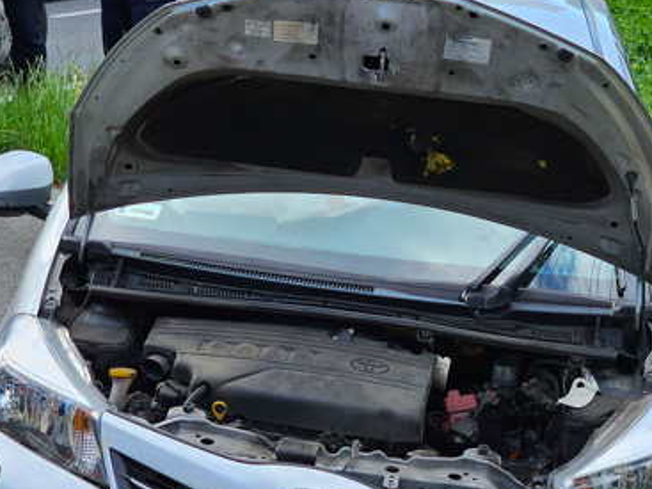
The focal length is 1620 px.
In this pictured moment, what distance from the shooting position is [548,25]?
463 centimetres

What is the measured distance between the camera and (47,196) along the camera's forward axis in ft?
16.4

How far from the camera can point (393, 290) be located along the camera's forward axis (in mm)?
4511

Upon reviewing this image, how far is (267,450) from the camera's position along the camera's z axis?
4.00 m

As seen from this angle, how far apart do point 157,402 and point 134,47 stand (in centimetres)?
93

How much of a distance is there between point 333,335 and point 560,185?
29.5 inches

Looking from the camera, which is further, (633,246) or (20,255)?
(20,255)

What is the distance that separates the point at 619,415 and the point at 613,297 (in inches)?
20.3

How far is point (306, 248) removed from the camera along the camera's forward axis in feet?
15.5

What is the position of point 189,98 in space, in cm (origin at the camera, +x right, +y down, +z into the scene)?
(-37, -40, 448)

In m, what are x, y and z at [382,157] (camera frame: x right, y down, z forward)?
(0.16, -0.25, 4.57)

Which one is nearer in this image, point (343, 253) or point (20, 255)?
point (343, 253)

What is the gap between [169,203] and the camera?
16.2 ft

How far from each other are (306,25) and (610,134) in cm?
83

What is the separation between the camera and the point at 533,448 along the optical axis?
4372 millimetres

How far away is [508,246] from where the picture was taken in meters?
4.70

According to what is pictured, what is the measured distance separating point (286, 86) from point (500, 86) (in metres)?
0.66

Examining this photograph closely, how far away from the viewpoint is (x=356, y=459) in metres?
4.01

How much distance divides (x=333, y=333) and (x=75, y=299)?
76cm

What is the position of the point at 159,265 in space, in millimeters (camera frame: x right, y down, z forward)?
(-471, 61, 4647)

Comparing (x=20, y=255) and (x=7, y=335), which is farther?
(x=20, y=255)
